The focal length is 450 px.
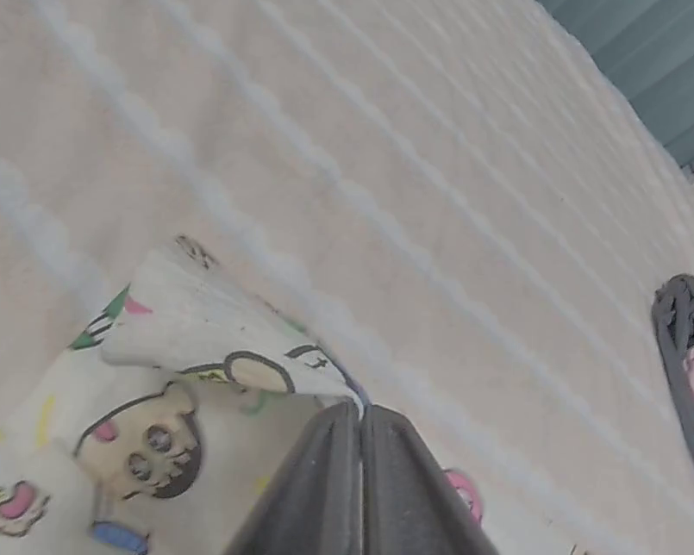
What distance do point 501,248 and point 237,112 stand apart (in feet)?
0.73

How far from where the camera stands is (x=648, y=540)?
301mm

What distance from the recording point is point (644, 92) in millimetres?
1218

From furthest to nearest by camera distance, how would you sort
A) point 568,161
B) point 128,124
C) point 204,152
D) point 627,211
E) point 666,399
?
1. point 627,211
2. point 568,161
3. point 666,399
4. point 204,152
5. point 128,124

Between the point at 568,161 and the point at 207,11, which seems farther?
the point at 568,161

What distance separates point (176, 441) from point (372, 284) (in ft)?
0.45

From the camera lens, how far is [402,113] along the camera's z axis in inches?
13.47

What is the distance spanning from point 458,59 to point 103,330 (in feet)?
1.48

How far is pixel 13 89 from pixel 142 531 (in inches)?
7.68

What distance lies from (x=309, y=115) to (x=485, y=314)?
0.18m

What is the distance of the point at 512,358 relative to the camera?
293mm

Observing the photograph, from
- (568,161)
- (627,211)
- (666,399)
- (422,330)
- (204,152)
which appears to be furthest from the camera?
(627,211)

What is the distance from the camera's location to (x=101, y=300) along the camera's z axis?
16.7cm

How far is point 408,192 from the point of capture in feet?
1.00

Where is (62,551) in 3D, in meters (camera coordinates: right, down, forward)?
(-0.087, 0.089, 0.118)

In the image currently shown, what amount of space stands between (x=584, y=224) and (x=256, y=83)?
1.262 feet

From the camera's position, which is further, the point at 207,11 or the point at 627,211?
the point at 627,211

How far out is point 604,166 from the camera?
0.60 metres

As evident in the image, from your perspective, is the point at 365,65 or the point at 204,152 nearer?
the point at 204,152

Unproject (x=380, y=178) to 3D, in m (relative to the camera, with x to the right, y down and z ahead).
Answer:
(0.022, -0.065, 0.292)

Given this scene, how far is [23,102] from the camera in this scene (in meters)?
0.17

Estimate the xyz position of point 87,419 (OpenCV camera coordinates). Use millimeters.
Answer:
(-88, 52, 143)

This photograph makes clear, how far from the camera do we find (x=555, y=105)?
1.938 feet
